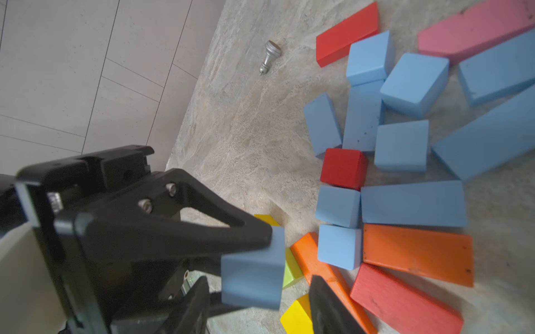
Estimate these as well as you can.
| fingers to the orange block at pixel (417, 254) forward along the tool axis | 3.5 cm |
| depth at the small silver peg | 28.3 cm |
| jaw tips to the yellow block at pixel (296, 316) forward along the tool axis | 3.9 cm |
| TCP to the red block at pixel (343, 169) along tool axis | 8.9 cm |
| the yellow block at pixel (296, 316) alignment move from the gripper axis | right 3.4 cm and down 9.7 cm |
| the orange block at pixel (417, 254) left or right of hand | right |
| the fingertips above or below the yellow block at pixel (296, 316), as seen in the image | above |
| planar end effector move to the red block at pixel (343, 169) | right 7.3 cm and up 1.9 cm |
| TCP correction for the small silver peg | right 1.5 cm and up 11.3 cm |
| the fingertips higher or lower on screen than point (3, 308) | higher |
